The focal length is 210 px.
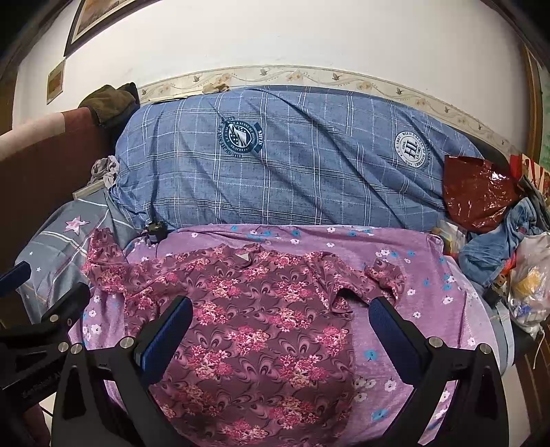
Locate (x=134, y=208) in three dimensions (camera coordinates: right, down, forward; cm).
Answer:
(-48.1, -8.9, 57.8)

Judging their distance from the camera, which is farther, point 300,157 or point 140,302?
point 300,157

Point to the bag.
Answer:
(478, 193)

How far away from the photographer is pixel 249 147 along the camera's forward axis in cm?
54.3

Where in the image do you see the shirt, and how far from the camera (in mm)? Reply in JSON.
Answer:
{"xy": [254, 330], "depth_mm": 324}

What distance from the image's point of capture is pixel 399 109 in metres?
0.52

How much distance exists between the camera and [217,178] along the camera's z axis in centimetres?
57.5

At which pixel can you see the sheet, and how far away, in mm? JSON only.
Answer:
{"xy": [413, 275], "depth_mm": 427}

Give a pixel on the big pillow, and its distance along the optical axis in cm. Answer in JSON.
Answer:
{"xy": [292, 165], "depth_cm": 55.8}

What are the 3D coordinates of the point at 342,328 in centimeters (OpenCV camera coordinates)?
(10.9, 15.9, 32.7)

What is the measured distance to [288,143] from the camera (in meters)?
0.55

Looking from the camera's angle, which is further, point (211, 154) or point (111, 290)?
point (211, 154)

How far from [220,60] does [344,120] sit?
586 mm

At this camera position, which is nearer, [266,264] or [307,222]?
[266,264]

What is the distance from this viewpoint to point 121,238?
503 millimetres

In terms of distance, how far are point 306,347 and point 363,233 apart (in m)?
0.34

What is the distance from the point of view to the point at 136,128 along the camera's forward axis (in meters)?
0.54

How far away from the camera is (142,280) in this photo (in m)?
0.37

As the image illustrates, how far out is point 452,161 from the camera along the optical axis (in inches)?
18.36

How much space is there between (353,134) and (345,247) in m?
0.32

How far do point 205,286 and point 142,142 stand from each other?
536mm
